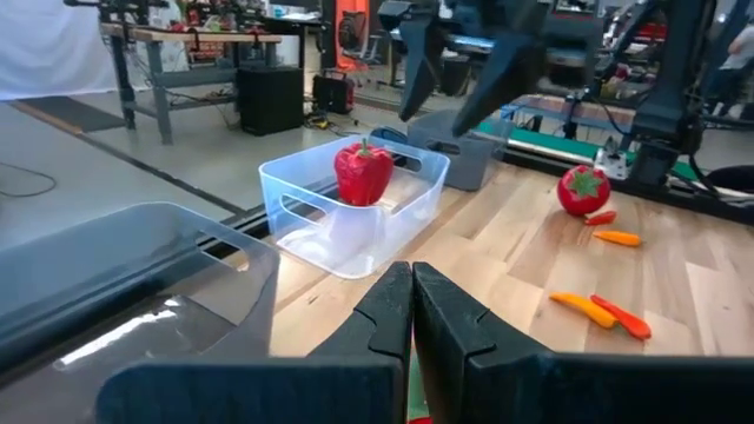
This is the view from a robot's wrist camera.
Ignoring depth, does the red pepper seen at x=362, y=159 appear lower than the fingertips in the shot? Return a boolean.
false
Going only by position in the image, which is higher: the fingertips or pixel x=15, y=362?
the fingertips
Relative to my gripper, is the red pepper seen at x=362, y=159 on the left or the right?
left
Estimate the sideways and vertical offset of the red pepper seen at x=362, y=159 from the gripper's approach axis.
3.2 centimetres left and 3.9 centimetres down
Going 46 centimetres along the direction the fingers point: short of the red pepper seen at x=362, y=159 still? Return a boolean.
false
